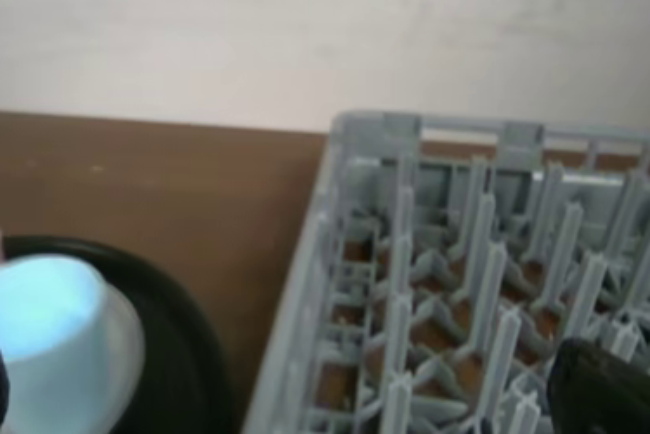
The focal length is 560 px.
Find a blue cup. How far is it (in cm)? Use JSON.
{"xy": [37, 301], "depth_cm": 33.0}
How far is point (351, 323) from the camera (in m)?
0.390
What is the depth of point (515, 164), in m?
0.464
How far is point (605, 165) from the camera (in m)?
0.491
